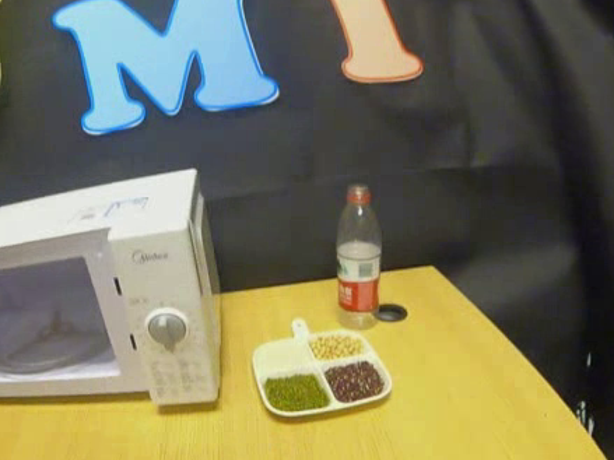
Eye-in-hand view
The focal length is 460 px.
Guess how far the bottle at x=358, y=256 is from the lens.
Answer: The bottle at x=358, y=256 sits 62.2 cm from the camera.
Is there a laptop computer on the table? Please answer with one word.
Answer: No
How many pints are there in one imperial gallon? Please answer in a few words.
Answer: Eight pints
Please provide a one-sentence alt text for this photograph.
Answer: A white appliance, a plastic bottle and a divided dish of beans stand on a wooden table before a black backdrop.
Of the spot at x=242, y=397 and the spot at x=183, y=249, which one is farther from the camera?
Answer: Checking the spot at x=183, y=249 against the spot at x=242, y=397, the farther from the camera turns out to be the spot at x=242, y=397.
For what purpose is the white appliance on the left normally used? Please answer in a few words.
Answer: Heating or cooking food
